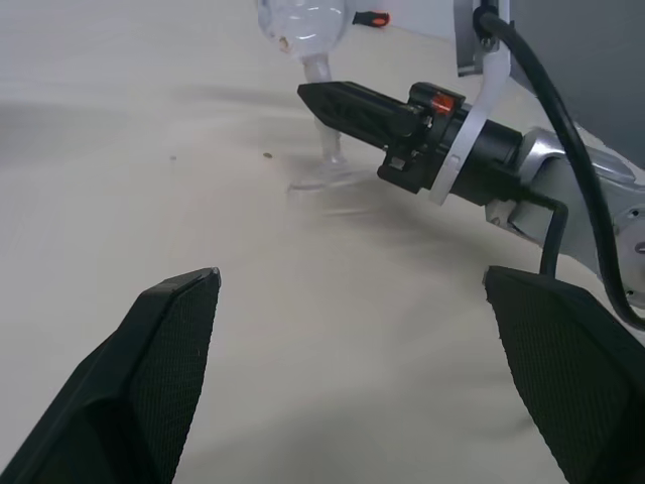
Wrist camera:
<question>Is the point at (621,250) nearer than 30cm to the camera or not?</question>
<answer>Yes.</answer>
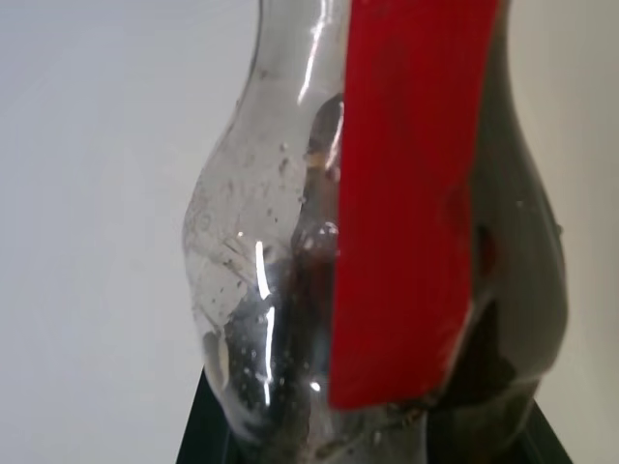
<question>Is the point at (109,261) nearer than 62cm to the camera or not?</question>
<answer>Yes.</answer>
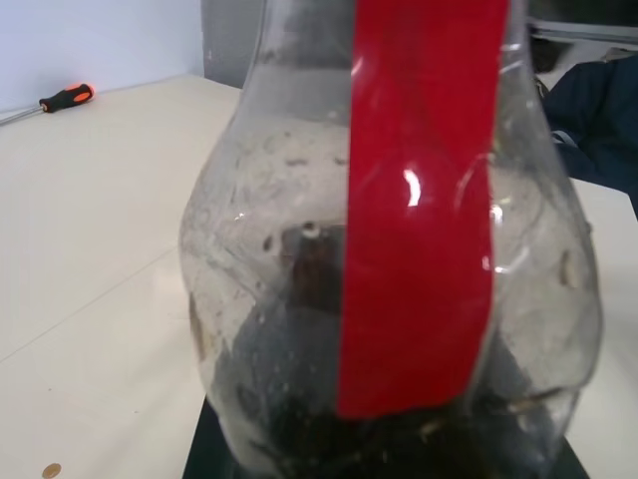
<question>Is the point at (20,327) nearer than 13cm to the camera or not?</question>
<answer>No.</answer>
